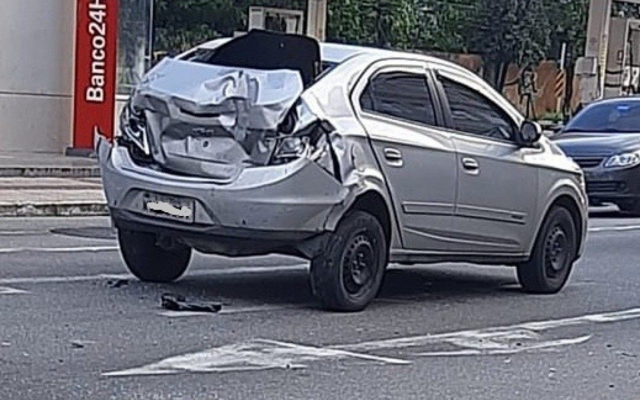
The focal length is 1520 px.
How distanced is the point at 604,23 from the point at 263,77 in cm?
3101

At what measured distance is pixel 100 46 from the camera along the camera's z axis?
909 inches

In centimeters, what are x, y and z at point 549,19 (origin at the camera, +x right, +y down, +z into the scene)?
(823, -649, 5447)

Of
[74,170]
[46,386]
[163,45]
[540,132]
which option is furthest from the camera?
[163,45]

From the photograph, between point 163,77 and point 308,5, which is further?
point 308,5

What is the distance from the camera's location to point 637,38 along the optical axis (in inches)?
1641

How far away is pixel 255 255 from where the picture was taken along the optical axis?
969 centimetres

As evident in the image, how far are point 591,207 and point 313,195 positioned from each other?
1196 cm

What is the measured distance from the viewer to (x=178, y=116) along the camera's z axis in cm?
985

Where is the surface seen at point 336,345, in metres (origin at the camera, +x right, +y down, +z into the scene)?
(0.09, 0.82, 8.53)

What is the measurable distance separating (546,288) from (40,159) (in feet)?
38.4

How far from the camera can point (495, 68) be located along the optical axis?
52188mm

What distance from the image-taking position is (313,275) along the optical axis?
957cm

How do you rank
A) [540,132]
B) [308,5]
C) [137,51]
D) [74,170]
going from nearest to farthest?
1. [540,132]
2. [74,170]
3. [137,51]
4. [308,5]

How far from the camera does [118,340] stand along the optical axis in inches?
323

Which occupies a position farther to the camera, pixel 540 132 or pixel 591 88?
pixel 591 88

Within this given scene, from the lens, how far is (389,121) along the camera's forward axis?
394 inches

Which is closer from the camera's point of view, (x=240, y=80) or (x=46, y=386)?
(x=46, y=386)

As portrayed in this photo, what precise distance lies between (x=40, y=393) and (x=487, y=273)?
6.49 metres

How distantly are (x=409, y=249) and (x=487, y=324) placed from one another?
0.78 meters

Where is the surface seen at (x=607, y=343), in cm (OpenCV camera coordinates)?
(178, 88, 935)

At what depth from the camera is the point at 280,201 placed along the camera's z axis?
9.29 metres

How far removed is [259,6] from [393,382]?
34142 millimetres
